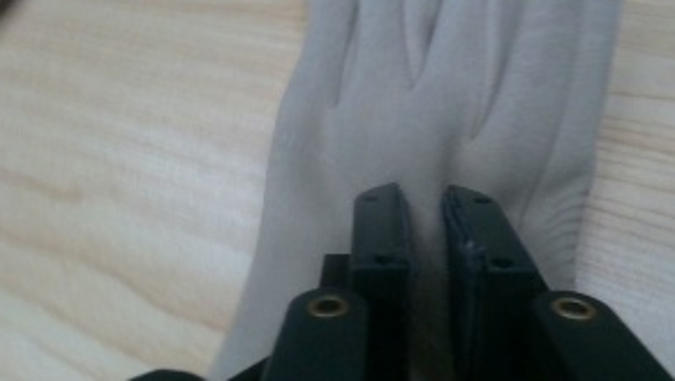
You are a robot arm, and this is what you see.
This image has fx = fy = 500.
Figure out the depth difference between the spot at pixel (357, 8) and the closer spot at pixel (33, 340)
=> 4.0 centimetres.
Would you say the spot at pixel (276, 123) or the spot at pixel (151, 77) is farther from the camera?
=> The spot at pixel (151, 77).
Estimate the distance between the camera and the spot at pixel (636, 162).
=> 12.3 centimetres.
